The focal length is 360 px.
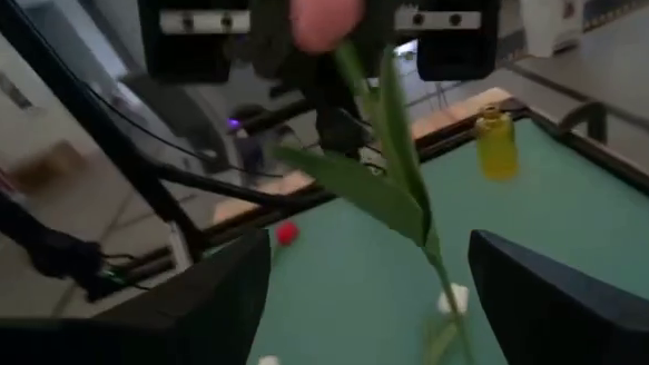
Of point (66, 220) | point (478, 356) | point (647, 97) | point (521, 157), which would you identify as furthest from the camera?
point (66, 220)

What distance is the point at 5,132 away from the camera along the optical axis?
4.647 m

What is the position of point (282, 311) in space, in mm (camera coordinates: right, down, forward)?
(-66, 201, 568)

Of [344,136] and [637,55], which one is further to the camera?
[637,55]

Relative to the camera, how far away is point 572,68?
243.2cm

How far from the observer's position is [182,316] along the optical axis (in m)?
0.060

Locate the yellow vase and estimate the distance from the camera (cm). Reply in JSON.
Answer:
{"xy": [495, 144], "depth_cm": 57.5}

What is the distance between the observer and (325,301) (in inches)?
21.70

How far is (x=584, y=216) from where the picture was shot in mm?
485

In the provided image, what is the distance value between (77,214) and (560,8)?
4586 millimetres

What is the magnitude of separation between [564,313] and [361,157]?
0.674m

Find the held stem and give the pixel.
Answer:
(399, 157)

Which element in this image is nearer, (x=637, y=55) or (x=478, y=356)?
(x=478, y=356)

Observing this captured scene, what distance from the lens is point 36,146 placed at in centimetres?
485.0

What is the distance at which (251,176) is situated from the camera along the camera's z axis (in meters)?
1.828

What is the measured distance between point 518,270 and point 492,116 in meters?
0.560

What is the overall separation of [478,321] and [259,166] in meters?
1.520

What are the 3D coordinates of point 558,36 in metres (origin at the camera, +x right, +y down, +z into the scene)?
(1.726, -1.082, 2.570)

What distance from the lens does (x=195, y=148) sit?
181.6cm
